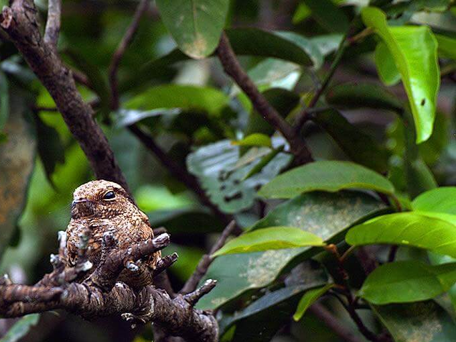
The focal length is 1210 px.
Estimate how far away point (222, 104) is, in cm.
137.3
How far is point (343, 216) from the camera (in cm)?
109.5
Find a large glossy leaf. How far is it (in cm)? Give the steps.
Position in the image: (277, 261)
Edges: (198, 304), (363, 193)
Size in pixels = sqrt((363 - 198)**2 + (304 - 193)**2) = 199 px
Physical size ~ 18.0 cm
Distance from the camera = focal length * physical size / size in pixels = 1210 * 18.0 / 199 = 109.4 cm
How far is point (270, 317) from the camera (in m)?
1.09
